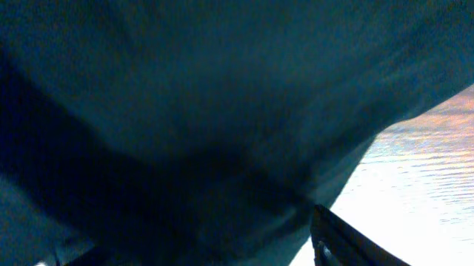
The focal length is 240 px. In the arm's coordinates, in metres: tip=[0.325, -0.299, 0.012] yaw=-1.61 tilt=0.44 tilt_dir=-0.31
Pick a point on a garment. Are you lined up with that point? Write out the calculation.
Garment: at (196, 113)
Spot straight below the gripper: (231, 205)
Gap right in the image ≈ -0.016 m
Gap up in the image ≈ 0.042 m
Image right, in the arm's axes = (cos(yaw), sin(yaw)) = (cos(-1.61), sin(-1.61)) = (-0.039, -0.999)
Image up, in the arm's axes = (-sin(yaw), cos(yaw)) = (0.999, -0.039)
Move = gap right × image right + gap up × image up = -0.016 × (-0.039, -0.999) + 0.042 × (0.999, -0.039) = (0.043, 0.014) m
Goal = tip + move = (0.325, -0.299) + (0.043, 0.014) = (0.368, -0.285) m
Distance to move = √(0.043² + 0.014²) = 0.045 m
Lined up (within 0.02 m)? 0.045 ≥ 0.02, so no
